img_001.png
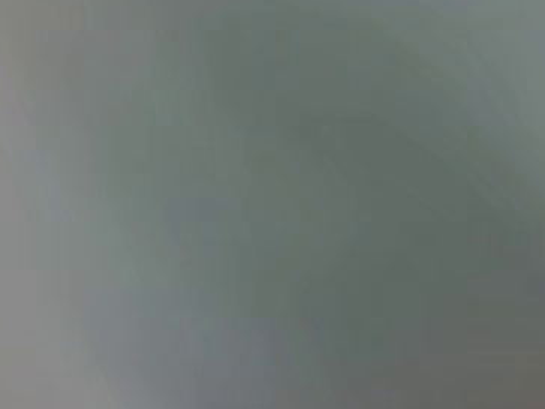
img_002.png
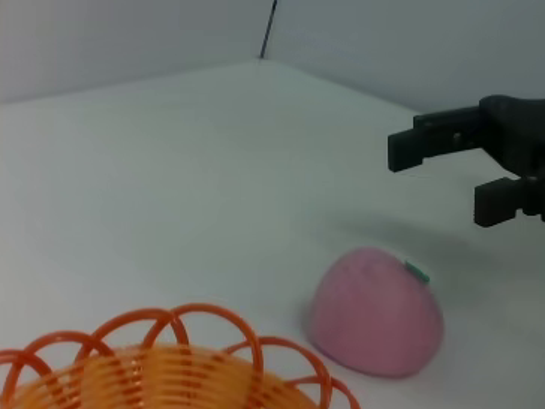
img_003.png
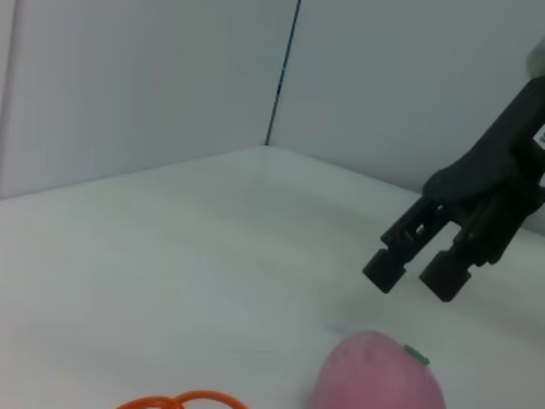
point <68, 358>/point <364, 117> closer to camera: Point <68, 358>.
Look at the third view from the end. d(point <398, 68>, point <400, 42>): 1.0 cm.
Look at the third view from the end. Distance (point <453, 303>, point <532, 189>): 4.5 cm.
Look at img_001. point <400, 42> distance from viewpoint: 28.5 cm.
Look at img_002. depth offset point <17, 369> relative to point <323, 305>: -10.8 cm.
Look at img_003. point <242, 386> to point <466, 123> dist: 45.1 cm.
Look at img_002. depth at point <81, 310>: 40.0 cm.
